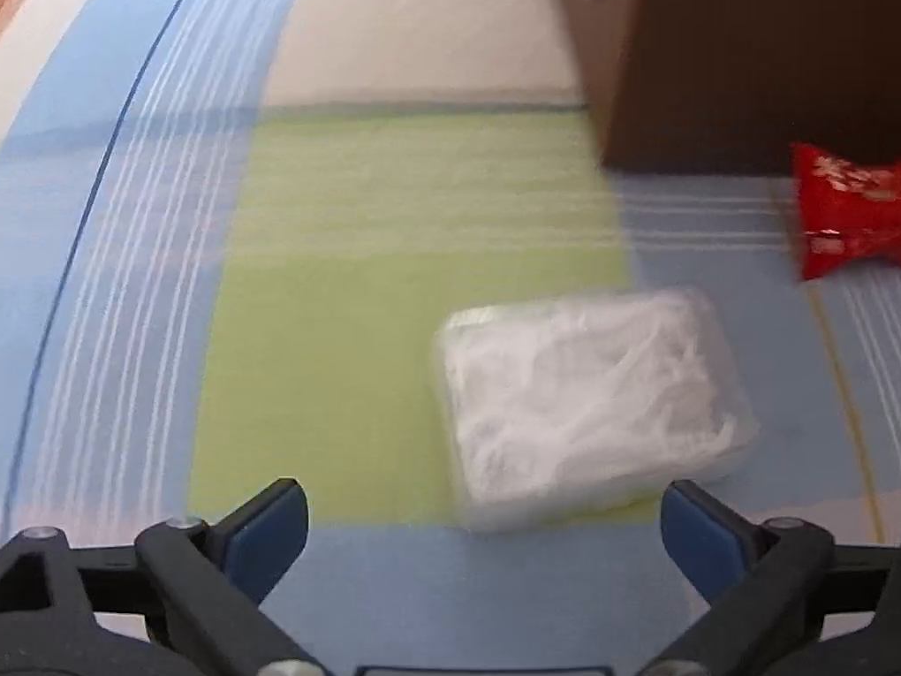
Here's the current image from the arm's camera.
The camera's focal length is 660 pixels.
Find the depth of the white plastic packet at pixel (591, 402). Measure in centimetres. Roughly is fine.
18 cm.
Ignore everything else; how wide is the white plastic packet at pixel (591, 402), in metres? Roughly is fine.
0.06 m.
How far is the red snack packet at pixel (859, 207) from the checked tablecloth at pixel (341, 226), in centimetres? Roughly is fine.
19 cm.
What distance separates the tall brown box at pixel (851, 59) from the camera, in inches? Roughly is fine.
7 in.
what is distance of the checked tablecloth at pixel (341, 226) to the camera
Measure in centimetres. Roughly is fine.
23 cm.
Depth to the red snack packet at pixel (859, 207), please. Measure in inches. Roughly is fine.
8 in.
